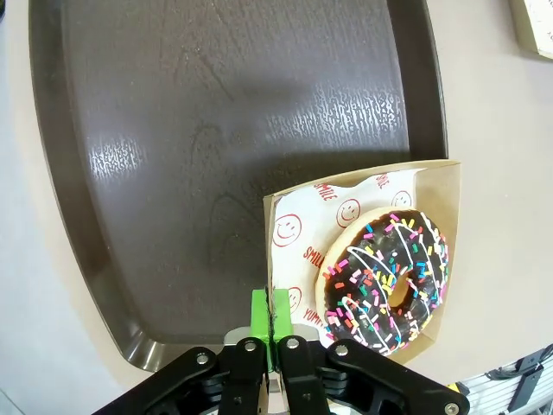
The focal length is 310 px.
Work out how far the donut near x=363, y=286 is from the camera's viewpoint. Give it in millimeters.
Approx. 163 mm

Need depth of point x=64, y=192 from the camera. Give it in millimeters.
Approx. 207 mm

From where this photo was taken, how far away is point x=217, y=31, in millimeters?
Approx. 184 mm

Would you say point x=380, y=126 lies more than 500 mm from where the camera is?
No

